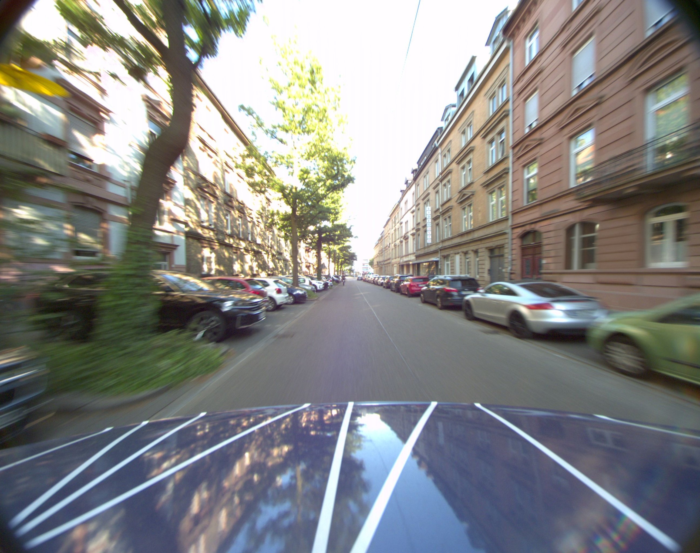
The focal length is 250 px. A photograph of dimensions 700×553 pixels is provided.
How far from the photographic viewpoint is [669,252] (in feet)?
24.3

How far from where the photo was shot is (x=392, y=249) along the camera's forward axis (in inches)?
2187

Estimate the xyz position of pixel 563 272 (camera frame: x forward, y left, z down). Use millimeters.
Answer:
(10957, -9473, -300)

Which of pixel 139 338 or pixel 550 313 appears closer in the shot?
pixel 139 338

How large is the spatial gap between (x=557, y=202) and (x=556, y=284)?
367 cm

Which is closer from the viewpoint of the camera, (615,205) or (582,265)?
(615,205)

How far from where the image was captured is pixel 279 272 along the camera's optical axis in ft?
119

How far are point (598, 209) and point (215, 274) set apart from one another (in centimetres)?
2210

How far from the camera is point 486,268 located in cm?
1693

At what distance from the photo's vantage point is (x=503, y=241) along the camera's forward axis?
1488 centimetres

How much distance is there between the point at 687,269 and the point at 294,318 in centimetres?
1210

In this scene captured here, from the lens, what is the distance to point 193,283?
673 centimetres

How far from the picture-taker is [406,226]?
136 feet

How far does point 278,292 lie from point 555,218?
1286cm

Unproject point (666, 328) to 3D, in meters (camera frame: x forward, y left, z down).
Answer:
(3.03, -3.88, 0.61)

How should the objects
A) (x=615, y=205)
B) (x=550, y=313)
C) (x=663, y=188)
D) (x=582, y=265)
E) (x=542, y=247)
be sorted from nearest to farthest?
(x=550, y=313), (x=663, y=188), (x=615, y=205), (x=582, y=265), (x=542, y=247)

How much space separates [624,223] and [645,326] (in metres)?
7.77

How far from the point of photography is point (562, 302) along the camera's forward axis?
5.43 meters

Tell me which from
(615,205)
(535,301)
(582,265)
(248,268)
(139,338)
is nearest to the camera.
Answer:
(139,338)

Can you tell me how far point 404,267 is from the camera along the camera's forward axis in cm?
4327

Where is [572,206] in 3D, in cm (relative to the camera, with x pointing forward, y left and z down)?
(1030, -924, -303)

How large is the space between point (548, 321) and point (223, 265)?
21.0m
